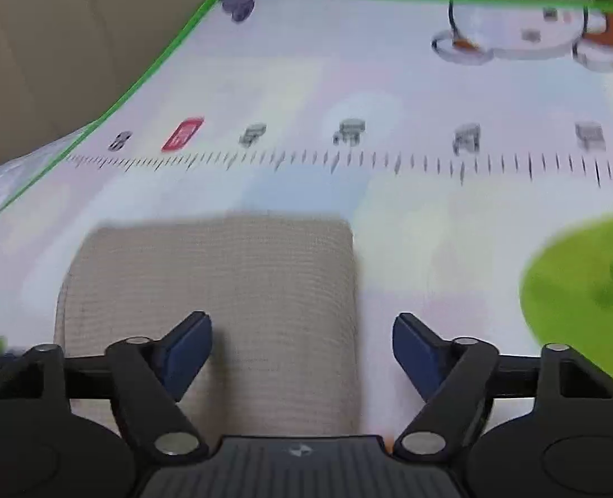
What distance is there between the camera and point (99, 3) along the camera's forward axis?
0.48 m

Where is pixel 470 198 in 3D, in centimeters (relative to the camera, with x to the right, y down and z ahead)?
(10.7, -3.2, 25.8)

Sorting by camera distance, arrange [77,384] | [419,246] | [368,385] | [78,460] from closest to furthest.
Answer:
[78,460] → [77,384] → [368,385] → [419,246]

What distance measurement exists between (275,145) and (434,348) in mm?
290

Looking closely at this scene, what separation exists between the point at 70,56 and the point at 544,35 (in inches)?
26.06

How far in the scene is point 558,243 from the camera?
212 millimetres

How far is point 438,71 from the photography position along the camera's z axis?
1.211ft

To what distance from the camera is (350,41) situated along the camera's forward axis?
0.44 metres

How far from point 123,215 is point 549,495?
0.39 m

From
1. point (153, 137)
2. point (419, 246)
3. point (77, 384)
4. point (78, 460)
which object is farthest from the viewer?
point (153, 137)

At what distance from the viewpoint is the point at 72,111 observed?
0.60 m

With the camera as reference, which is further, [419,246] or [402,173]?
[402,173]

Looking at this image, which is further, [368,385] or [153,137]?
[153,137]

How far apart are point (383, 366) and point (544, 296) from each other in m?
0.09

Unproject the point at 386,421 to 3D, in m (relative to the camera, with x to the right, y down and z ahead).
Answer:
(0.038, 0.082, 0.185)

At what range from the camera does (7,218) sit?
1.469 ft

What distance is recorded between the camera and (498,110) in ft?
1.01

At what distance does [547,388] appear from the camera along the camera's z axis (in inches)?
2.72

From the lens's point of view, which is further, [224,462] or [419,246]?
[419,246]

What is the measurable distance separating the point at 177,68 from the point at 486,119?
39.4cm

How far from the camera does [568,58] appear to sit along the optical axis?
328 mm

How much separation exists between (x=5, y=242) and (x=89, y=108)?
29.3 cm

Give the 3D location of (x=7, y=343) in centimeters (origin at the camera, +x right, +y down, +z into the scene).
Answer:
(-27.0, 9.0, 30.4)
